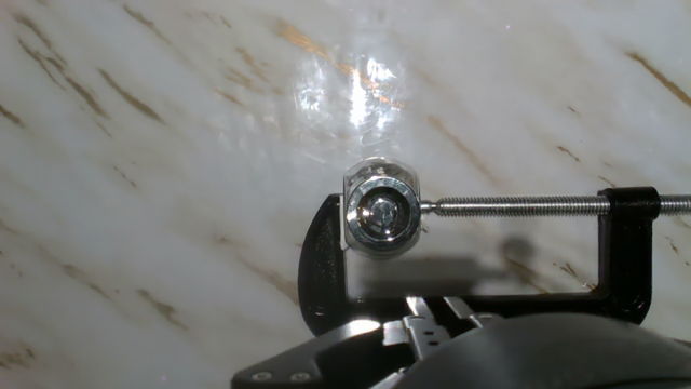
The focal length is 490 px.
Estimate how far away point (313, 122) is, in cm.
42.4
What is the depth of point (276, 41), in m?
0.420
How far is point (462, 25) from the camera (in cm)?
41.4
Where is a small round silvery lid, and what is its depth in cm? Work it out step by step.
Location: (382, 212)
Edges: (382, 177), (382, 254)
Size in pixels = 254 - 177 = 77 px
True size: about 5.6 cm
Distance from the camera = focal length * true size / size in pixels = 490 * 5.6 / 77 = 35.6 cm
